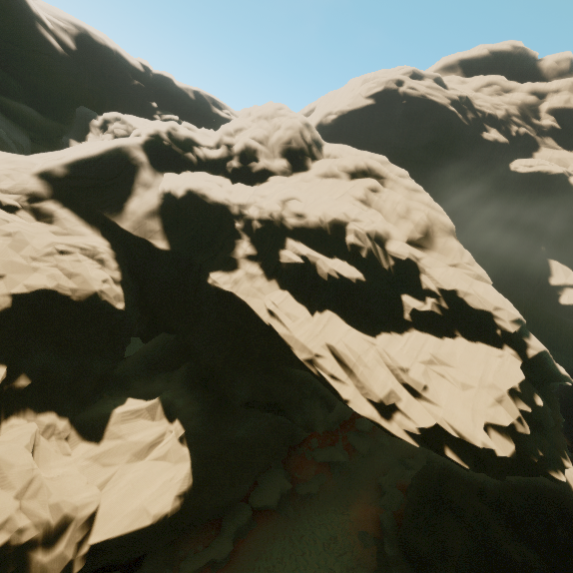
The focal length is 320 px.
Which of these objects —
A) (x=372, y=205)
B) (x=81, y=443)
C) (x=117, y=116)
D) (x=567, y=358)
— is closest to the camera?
(x=81, y=443)

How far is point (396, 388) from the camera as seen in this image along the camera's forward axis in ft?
50.6

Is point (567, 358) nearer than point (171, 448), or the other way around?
point (171, 448)

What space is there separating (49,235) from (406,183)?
82.9ft

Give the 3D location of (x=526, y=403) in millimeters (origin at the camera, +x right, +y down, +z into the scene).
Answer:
(11659, 5683, 15767)

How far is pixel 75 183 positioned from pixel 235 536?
85.6 feet

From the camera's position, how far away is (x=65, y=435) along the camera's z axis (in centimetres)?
1555

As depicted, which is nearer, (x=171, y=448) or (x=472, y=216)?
(x=171, y=448)

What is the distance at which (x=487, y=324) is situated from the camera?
18320 millimetres

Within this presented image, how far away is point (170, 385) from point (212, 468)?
5.53 meters

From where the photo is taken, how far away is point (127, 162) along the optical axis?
25.3 meters

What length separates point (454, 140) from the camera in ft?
196

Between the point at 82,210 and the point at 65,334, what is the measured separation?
387 inches

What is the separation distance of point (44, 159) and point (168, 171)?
9071 mm

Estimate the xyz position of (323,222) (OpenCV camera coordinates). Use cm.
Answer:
(243, -423, 2084)

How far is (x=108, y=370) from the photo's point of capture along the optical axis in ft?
63.8

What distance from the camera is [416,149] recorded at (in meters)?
61.6

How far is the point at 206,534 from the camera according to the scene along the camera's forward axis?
1895 cm

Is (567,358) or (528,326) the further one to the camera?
(528,326)

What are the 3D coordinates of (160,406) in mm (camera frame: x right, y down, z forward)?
(-7496, 7103, 18992)

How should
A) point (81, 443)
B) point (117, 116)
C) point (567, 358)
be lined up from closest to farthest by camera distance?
1. point (81, 443)
2. point (117, 116)
3. point (567, 358)

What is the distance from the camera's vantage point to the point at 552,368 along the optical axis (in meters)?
17.6

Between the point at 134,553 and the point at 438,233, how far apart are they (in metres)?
25.4
